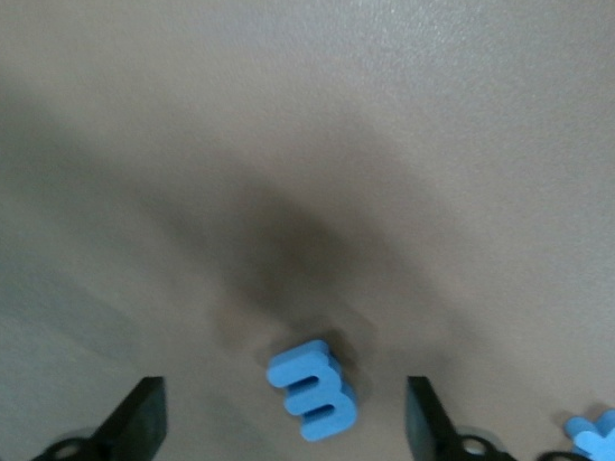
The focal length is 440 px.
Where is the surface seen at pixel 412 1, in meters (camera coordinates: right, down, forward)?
(0.031, -0.067, 0.125)

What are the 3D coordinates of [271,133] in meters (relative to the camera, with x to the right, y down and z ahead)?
(-0.011, -0.031, 0.138)

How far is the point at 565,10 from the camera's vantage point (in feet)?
0.41

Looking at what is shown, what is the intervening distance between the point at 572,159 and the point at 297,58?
9.3 cm

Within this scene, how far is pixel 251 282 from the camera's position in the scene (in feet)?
0.50

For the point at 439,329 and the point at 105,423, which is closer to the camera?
the point at 105,423

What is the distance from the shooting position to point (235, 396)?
0.17m

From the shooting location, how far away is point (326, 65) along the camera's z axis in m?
0.13

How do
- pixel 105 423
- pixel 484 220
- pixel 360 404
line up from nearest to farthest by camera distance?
pixel 105 423
pixel 484 220
pixel 360 404

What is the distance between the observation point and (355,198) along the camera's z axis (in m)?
0.14

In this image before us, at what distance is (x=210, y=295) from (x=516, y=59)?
0.415 ft

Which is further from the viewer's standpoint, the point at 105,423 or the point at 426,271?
the point at 426,271

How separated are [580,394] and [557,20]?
0.439 ft

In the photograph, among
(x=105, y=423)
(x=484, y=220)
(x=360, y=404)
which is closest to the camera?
(x=105, y=423)

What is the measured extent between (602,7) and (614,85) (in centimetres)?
2.3

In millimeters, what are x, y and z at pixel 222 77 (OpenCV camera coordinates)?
(-26, -47, 133)

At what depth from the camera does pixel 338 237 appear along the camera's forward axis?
147 millimetres

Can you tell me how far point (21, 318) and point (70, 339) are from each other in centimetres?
1.9

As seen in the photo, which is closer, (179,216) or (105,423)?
(105,423)

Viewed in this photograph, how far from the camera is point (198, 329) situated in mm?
161

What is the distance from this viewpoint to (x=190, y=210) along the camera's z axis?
0.481 ft

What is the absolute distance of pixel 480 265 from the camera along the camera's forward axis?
0.489 ft

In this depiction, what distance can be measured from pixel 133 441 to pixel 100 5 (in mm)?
129
